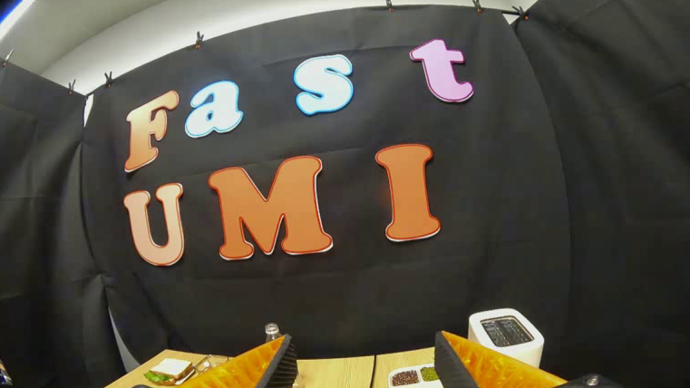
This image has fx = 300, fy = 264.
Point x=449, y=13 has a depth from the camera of 93 cm.
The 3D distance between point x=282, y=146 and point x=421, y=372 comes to 81 cm.
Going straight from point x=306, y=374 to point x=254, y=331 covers 27 cm.
